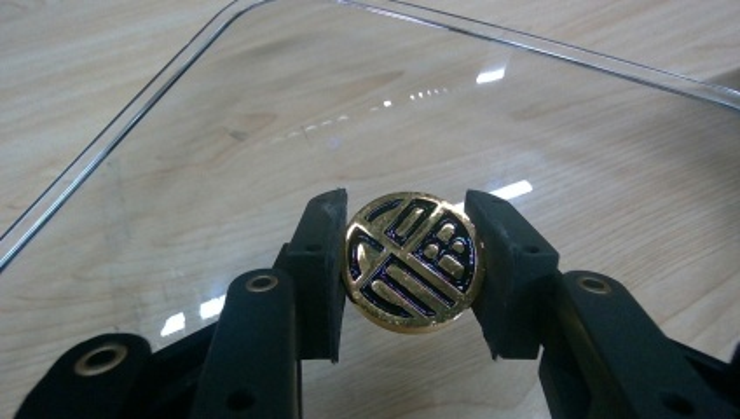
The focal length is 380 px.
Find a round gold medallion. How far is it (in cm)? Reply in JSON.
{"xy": [412, 274], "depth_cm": 9.0}
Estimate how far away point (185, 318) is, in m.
0.146
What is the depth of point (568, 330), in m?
0.066
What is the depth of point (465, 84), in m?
0.200
